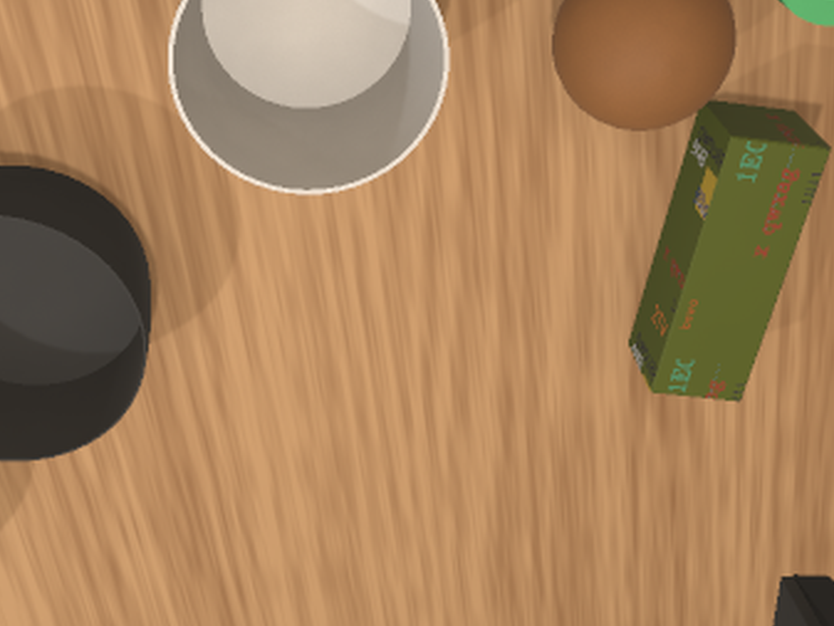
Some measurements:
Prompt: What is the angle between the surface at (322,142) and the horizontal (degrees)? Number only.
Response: 84

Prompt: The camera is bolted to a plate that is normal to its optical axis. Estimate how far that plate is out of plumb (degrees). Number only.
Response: 59

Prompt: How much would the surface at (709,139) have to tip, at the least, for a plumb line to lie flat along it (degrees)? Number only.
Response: 0

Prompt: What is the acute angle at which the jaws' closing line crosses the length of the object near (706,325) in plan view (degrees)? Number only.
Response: 82

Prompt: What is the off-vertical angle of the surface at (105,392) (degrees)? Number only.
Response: 4

